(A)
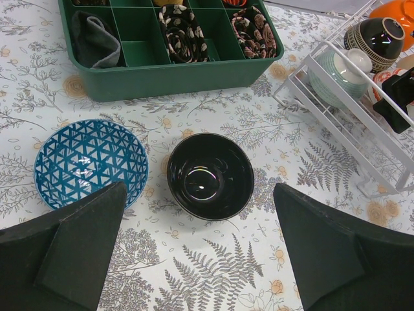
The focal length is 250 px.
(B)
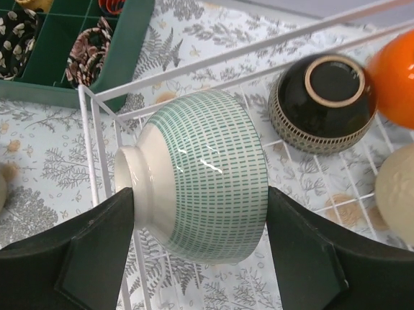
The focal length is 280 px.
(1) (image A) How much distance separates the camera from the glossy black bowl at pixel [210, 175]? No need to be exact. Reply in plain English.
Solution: The camera is 14 inches from the glossy black bowl at pixel [210, 175].
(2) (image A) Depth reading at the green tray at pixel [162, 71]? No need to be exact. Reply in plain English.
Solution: Roughly 13 inches from the viewpoint.
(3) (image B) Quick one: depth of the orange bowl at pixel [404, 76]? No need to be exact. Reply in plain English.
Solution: Roughly 11 inches.
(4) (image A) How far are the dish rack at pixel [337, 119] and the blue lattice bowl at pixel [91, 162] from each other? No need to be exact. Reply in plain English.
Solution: My estimate is 16 inches.
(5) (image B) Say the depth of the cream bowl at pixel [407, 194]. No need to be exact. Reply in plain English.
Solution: It's 9 inches away.
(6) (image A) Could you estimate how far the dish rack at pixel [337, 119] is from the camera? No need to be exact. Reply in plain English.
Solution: Its depth is about 18 inches.
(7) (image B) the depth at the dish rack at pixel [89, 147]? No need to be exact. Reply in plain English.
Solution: Maybe 9 inches.
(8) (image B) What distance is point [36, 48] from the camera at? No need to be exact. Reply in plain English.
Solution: Somewhere near 15 inches.
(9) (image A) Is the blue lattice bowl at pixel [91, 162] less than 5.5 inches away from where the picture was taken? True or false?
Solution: false
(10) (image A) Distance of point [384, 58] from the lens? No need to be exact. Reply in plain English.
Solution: It's 19 inches away.
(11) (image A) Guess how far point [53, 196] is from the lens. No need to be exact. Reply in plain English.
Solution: Maybe 11 inches.
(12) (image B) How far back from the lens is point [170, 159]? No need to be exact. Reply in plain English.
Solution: About 5 inches.
